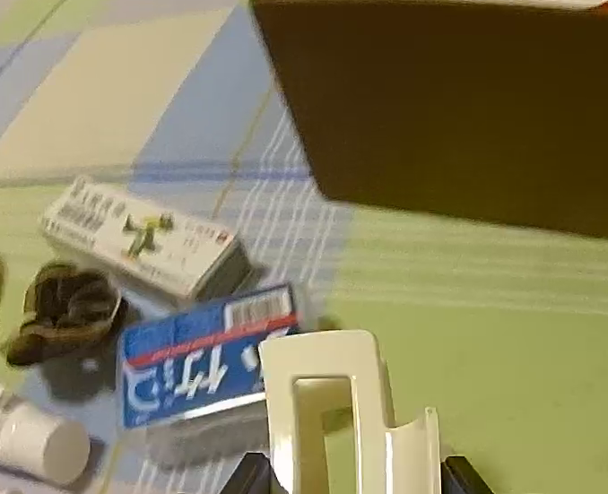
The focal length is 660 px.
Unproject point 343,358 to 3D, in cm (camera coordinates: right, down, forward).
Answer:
(0.9, 2.5, 15.1)

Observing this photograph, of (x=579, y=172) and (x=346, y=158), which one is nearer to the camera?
(x=579, y=172)

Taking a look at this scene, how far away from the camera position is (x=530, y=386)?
9.68 inches

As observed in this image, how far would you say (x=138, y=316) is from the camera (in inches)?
12.70

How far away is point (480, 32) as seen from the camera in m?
0.219

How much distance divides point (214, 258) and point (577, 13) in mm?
181

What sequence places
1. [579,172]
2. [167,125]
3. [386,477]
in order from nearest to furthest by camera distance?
[386,477] → [579,172] → [167,125]

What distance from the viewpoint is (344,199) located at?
330 millimetres

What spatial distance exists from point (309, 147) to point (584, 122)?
0.125m

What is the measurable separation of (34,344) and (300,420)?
171mm

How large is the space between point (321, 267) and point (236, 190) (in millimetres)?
77

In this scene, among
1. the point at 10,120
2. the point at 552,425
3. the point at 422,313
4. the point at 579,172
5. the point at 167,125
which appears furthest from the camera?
the point at 10,120

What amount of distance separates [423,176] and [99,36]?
0.352 metres

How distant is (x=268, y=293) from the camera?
27.1 cm

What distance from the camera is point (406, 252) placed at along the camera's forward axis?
0.304m

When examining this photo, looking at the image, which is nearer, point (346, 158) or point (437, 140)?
point (437, 140)

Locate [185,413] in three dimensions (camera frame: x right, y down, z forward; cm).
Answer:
(-4.5, 6.1, 24.3)

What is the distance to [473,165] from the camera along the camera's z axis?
0.902ft

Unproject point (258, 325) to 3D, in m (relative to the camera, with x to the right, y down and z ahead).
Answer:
(-0.018, 0.030, 0.260)

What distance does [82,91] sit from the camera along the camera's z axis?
47.6cm

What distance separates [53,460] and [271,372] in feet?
0.501

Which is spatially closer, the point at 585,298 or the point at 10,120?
the point at 585,298

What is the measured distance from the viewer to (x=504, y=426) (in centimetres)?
23.9
